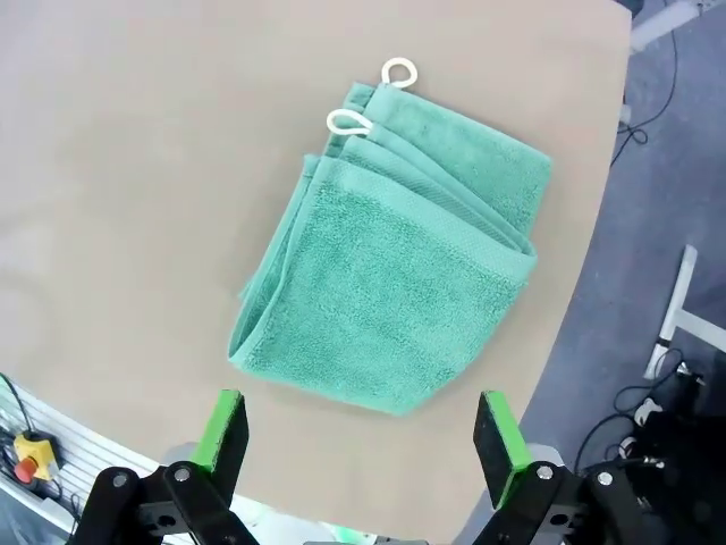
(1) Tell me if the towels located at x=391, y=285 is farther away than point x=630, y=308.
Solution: nope
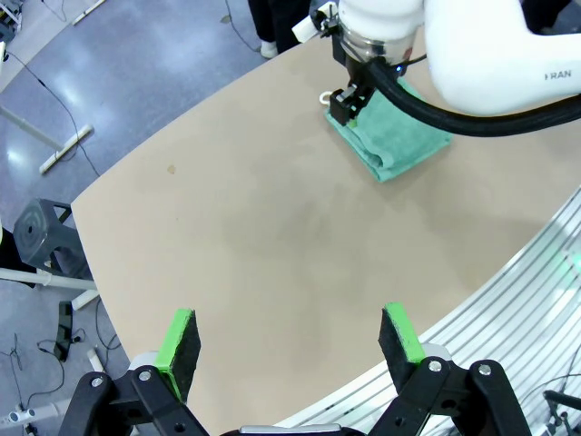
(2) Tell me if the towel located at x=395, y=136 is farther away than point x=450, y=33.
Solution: yep
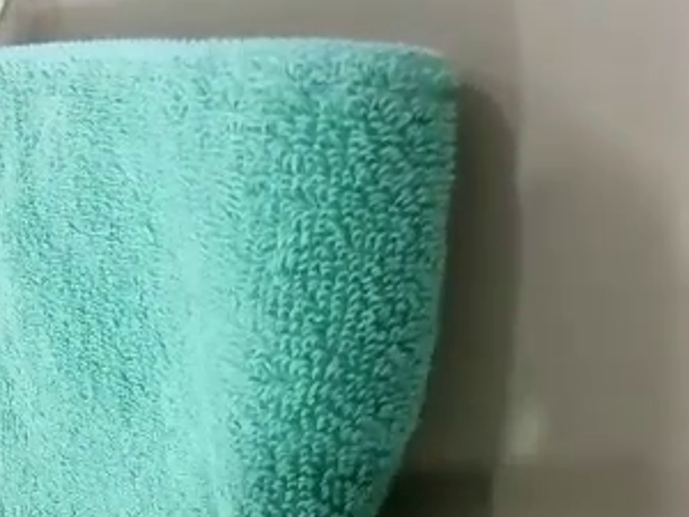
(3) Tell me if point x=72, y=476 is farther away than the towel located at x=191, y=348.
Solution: yep
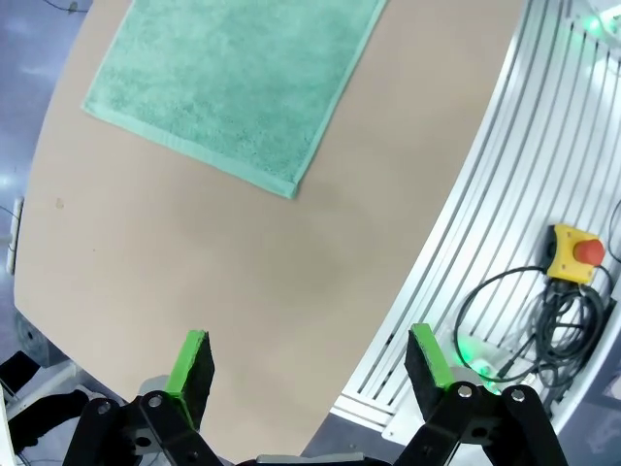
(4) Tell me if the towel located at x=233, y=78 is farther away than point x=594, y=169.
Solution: nope
